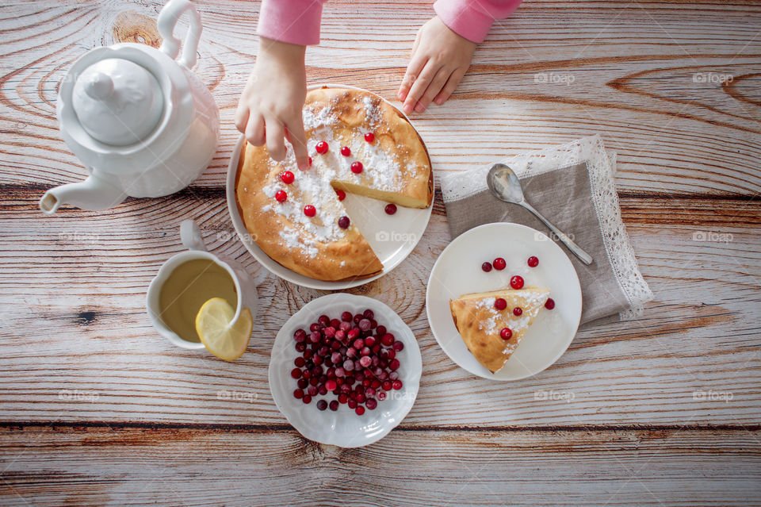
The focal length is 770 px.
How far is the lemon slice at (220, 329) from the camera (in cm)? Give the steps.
Edges: (224, 299), (224, 360)
True span across the view ≈ 5.5 cm
Apparent span = 360 - 299 = 61 px
Distance from the camera = focal length * true span / apparent span = 770 * 5.5 / 61 = 69.4 cm
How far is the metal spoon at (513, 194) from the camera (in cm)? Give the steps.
Edges: (495, 164), (587, 265)
True span across the view ≈ 13.8 cm
Apparent span = sqrt((587 - 495)^2 + (265 - 164)^2) = 137 px
Distance from the camera = focal length * true span / apparent span = 770 * 13.8 / 137 = 77.6 cm
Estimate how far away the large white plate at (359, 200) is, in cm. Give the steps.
Edges: (226, 188), (433, 188)
True span across the view ≈ 20.4 cm
Apparent span = 433 - 226 = 207 px
Distance from the camera = focal length * true span / apparent span = 770 * 20.4 / 207 = 75.9 cm
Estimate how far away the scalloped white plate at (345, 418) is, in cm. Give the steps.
Edges: (344, 293), (344, 448)
True span across the view ≈ 15.3 cm
Apparent span = 448 - 293 = 155 px
Distance from the camera = focal length * true span / apparent span = 770 * 15.3 / 155 = 76.0 cm
